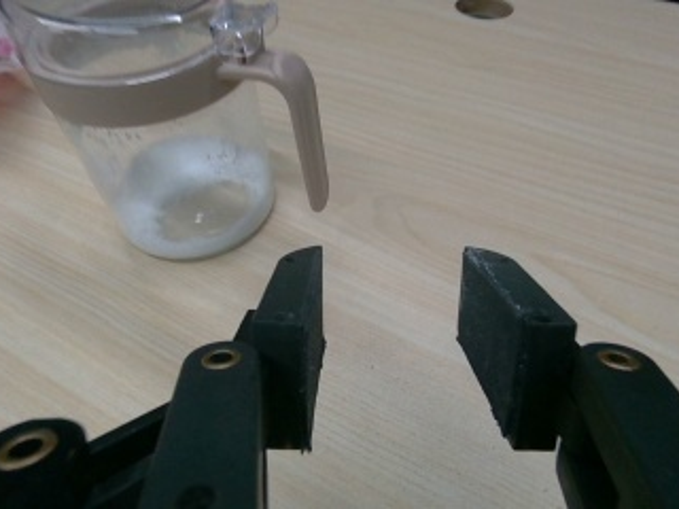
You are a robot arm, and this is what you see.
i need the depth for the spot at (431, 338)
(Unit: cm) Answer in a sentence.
In this image, the depth of the spot at (431, 338) is roughly 19.0 cm.
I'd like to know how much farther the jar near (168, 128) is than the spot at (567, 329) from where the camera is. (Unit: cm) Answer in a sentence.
The camera's distance to the jar near (168, 128) is greater than its distance to the spot at (567, 329) by 9.9 cm.
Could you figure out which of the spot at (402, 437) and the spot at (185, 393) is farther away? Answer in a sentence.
From the camera's viewpoint, the farther of the spot at (402, 437) and the spot at (185, 393) is the spot at (402, 437).
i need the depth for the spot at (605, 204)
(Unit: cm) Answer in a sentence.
The z-distance from the camera to the spot at (605, 204) is 23.5 cm.
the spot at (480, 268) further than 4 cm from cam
yes
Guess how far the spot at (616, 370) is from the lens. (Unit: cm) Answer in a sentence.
The depth of the spot at (616, 370) is 6.4 cm.
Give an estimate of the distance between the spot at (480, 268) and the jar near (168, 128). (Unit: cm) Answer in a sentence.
The segment joining the spot at (480, 268) and the jar near (168, 128) has a length of 12.9 cm.
